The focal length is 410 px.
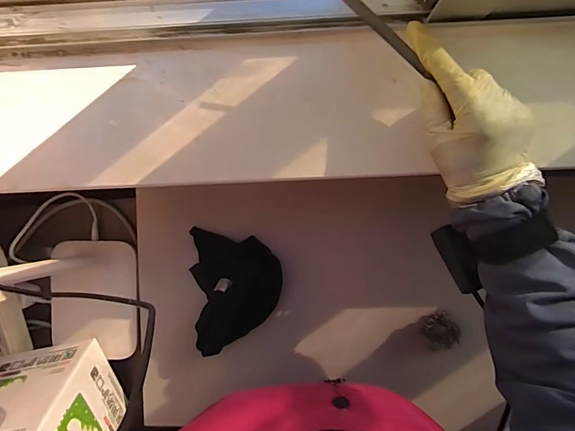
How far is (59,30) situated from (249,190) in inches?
13.70

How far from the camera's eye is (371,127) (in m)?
0.384

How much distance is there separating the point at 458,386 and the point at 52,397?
1.664ft

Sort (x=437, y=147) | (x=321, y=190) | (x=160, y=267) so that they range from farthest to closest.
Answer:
(x=321, y=190) > (x=160, y=267) > (x=437, y=147)

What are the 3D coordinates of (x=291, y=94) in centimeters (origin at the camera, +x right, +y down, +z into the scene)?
(0.5, -11.6, 39.1)

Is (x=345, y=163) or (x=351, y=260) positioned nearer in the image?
(x=345, y=163)

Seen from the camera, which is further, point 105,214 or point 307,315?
point 307,315

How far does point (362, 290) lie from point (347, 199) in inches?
6.10

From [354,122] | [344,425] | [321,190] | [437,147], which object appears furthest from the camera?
[321,190]

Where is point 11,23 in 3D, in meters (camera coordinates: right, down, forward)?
(-0.272, -0.190, 0.418)

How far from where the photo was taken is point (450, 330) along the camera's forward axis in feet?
1.635

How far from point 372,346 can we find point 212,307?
0.709 ft

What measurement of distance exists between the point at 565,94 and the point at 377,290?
0.399 metres

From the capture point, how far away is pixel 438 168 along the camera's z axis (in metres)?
0.366

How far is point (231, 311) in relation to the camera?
0.522 meters

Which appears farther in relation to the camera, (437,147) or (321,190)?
(321,190)

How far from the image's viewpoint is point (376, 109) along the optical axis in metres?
0.384

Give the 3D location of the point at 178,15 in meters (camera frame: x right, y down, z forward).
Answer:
(-0.105, -0.195, 0.403)

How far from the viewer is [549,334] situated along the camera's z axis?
0.315 meters

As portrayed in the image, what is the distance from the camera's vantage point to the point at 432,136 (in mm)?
347

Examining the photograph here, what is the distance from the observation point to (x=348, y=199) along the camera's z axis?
0.668 metres

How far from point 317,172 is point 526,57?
0.725 feet

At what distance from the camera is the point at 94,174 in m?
0.416
